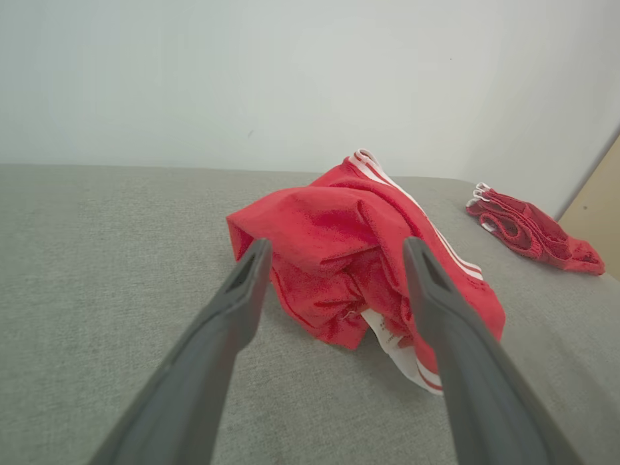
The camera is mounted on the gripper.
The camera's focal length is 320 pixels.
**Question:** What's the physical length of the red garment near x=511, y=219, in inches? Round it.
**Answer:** I'd guess 7 inches.

